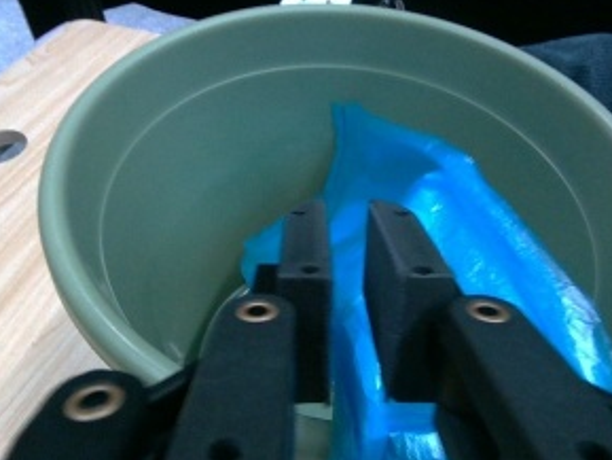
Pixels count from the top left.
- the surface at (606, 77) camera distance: 0.350 meters
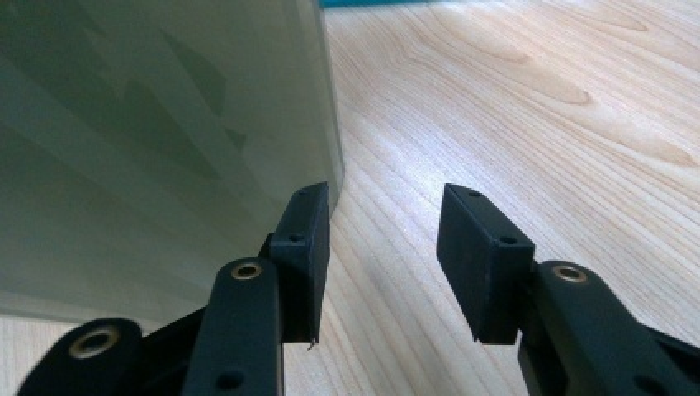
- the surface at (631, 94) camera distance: 0.177 meters
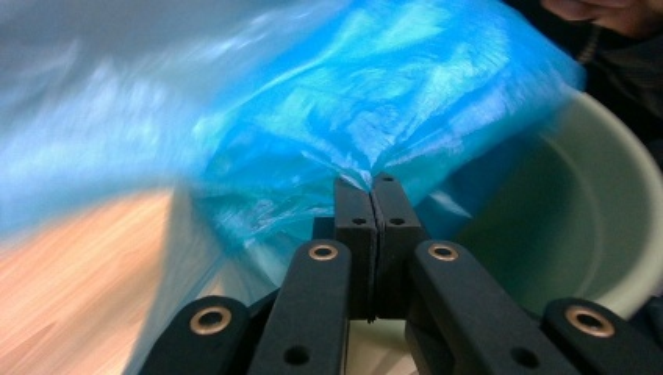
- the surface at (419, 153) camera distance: 0.125 meters
